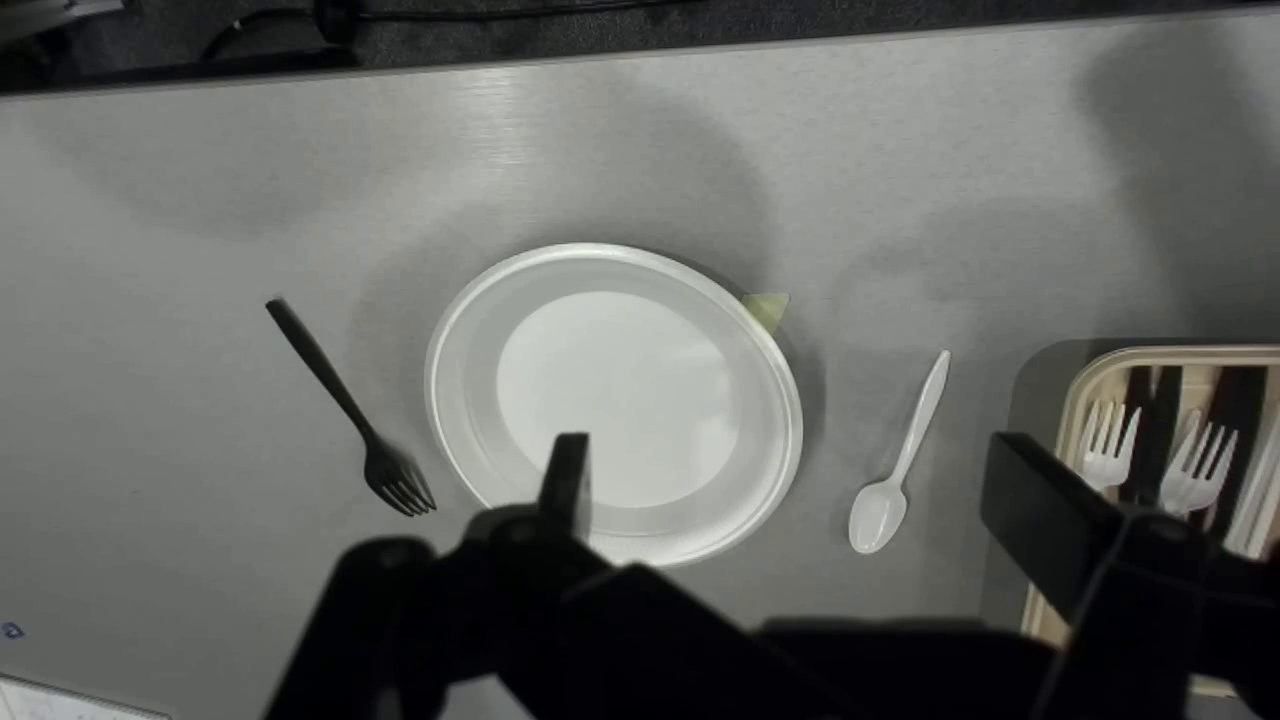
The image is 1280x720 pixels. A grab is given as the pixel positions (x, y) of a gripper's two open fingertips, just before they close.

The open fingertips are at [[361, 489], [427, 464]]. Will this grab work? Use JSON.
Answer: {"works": true}

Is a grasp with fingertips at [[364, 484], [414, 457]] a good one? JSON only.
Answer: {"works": true}

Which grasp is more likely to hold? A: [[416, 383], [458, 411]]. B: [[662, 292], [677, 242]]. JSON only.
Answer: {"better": "B", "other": "slips"}

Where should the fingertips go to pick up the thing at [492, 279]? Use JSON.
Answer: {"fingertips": [[675, 309], [690, 235]]}

